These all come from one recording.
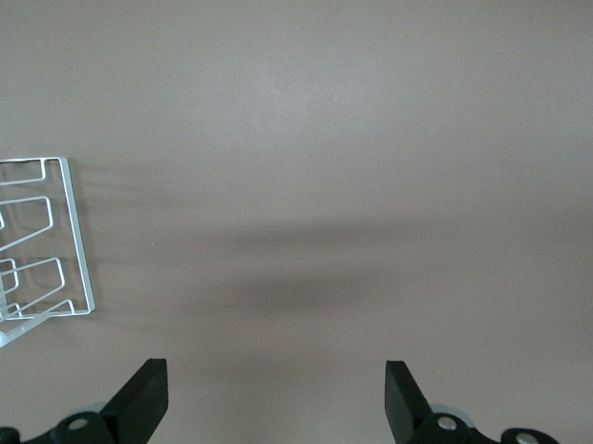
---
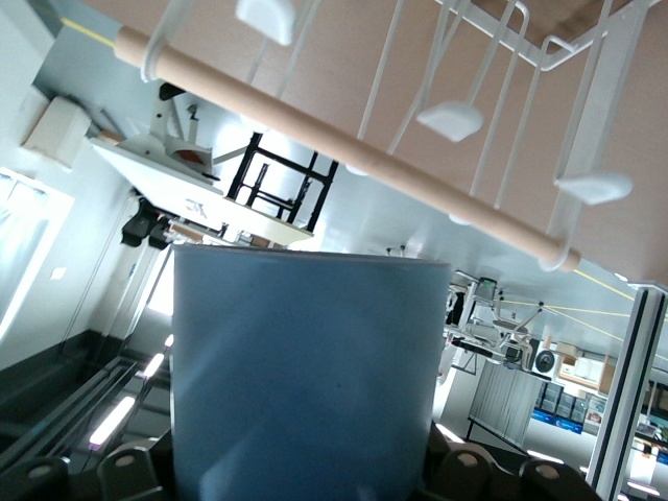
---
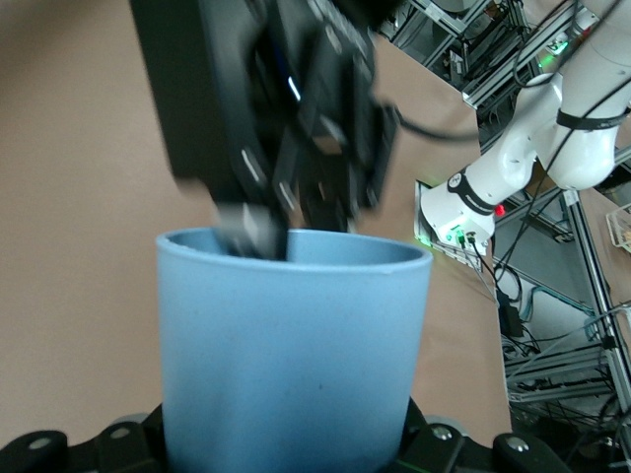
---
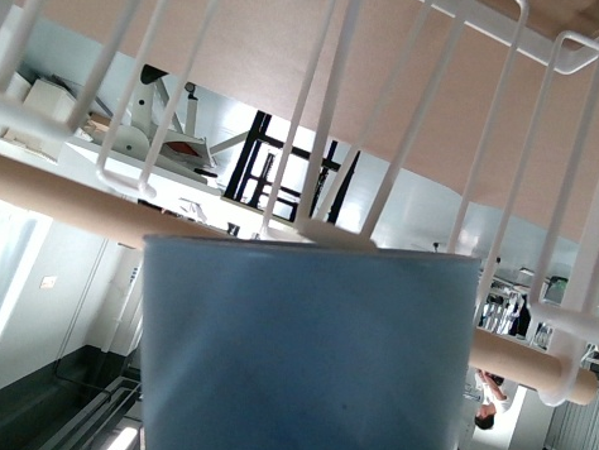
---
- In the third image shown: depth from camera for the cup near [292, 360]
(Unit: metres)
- 0.102 metres
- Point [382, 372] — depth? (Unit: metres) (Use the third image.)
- 0.112 metres
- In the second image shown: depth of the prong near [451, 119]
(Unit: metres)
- 0.229 metres
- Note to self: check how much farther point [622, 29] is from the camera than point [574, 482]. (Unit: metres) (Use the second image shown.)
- 0.147 metres
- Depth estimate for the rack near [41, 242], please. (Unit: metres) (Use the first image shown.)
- 0.531 metres
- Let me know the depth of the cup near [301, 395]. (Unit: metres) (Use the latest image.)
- 0.088 metres
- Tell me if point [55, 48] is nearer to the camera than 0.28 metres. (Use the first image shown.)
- no
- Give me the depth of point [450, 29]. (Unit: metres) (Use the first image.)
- 0.467 metres
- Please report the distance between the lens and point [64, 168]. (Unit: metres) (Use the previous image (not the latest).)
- 0.583 metres
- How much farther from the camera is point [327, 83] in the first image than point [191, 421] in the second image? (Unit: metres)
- 0.389 metres
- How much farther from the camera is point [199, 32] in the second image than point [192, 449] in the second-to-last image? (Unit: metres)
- 0.336 metres
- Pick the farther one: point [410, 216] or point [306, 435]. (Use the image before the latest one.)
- point [410, 216]
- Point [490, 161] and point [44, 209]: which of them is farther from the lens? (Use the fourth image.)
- point [490, 161]
